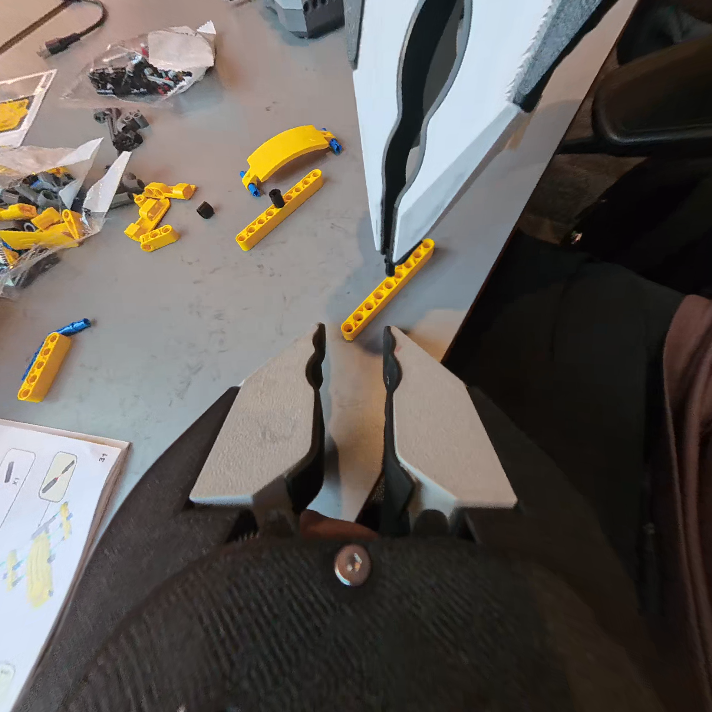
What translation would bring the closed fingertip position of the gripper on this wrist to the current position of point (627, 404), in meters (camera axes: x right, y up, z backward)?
(0.178, -0.047, -0.044)

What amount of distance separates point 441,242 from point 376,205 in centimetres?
6.3

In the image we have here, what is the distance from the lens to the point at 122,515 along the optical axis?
0.06 meters

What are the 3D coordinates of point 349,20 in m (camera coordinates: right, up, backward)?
(-0.002, 0.114, -0.101)

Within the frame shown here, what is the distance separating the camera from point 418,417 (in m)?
0.08

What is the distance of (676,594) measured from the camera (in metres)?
0.15

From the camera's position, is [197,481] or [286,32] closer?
[197,481]

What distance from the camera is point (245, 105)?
243 mm

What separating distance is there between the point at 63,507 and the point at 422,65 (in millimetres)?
240

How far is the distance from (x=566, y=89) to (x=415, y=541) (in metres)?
0.29

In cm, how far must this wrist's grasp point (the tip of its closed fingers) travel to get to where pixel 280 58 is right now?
27.6

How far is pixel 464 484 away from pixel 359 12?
5.81 inches

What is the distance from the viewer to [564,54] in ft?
0.25

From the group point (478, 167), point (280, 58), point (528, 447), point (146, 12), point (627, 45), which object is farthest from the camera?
point (627, 45)

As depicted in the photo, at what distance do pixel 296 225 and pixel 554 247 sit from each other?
206 millimetres

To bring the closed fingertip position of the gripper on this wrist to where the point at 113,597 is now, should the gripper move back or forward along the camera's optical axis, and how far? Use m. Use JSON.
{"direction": "back", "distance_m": 0.103}

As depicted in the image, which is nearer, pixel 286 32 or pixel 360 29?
pixel 360 29

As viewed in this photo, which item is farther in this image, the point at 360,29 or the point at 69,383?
the point at 69,383

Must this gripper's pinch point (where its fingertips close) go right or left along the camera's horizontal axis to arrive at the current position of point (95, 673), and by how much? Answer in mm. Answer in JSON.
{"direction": "left", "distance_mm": 34}

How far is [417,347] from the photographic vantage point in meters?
0.11

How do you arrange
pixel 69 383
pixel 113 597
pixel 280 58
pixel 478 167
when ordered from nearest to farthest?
pixel 113 597
pixel 478 167
pixel 69 383
pixel 280 58

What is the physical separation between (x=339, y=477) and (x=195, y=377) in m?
0.09

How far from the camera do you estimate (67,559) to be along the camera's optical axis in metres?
0.13

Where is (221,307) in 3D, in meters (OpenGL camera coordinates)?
(-0.079, 0.028, -0.175)

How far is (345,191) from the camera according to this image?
0.20m

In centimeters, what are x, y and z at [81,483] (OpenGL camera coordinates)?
(-13.2, -6.1, -14.4)

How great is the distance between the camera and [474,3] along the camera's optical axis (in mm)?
80
